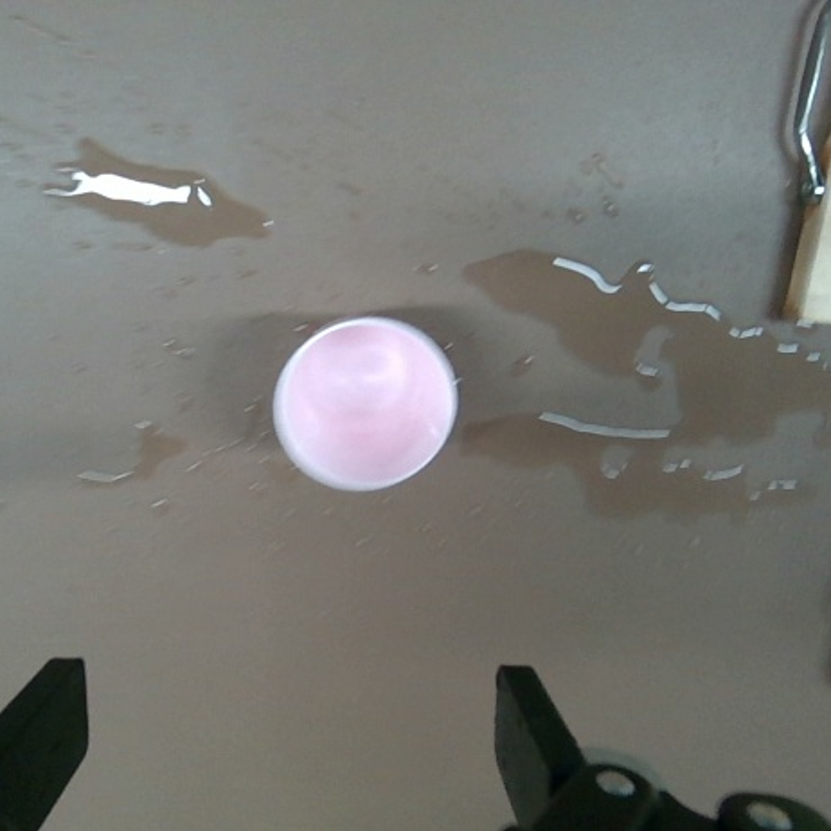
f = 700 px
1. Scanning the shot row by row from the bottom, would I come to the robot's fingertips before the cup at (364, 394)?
Yes.
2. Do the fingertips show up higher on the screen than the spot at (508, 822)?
Yes.
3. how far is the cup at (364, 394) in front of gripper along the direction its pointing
It's 205 mm.
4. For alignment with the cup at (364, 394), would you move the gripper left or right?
Confirmed: right.
